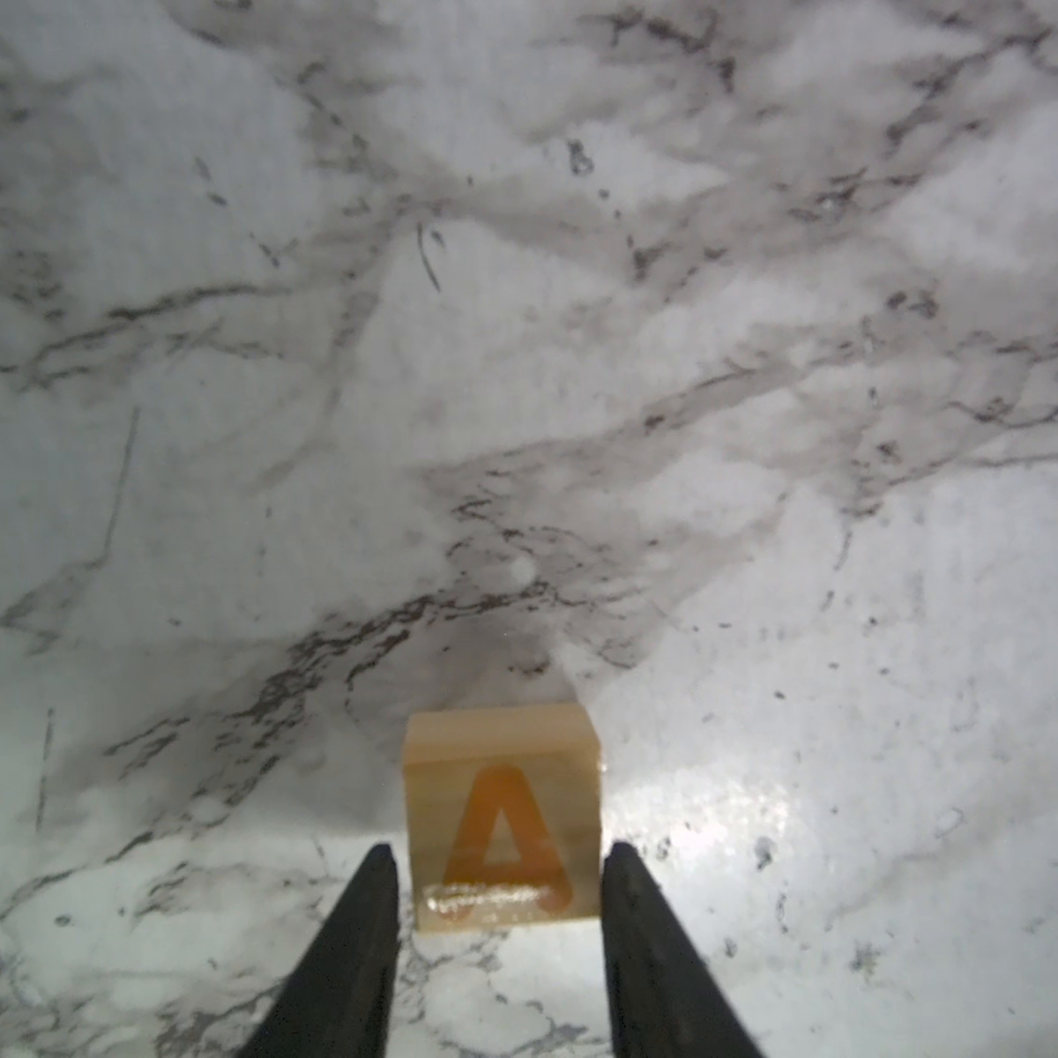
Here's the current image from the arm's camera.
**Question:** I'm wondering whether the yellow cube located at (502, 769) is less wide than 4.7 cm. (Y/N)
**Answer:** Y.

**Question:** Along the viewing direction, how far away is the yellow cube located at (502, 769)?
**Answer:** ~8.9 cm.

